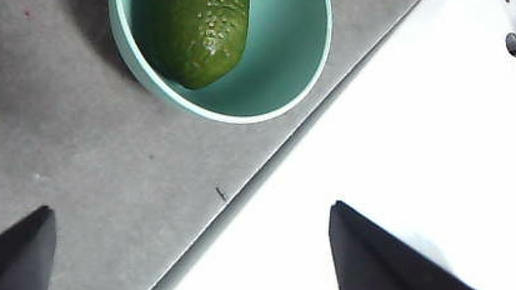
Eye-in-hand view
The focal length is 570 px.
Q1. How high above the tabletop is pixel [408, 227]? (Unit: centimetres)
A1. Measured up from the tabletop, pixel [408, 227] is at 0.0cm.

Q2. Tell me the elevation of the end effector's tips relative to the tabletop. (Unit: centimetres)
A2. The tool tip's height over the tabletop is 16.8cm.

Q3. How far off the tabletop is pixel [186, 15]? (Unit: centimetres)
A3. Pixel [186, 15] is 4.3cm above the tabletop.

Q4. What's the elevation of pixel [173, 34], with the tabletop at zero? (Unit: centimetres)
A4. Relative to the tabletop, the height of pixel [173, 34] is 3.7cm.

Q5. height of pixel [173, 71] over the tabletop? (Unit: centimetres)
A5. Pixel [173, 71] is 2.6cm above the tabletop.

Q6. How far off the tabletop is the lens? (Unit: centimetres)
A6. The lens's height over the tabletop is 28.1cm.

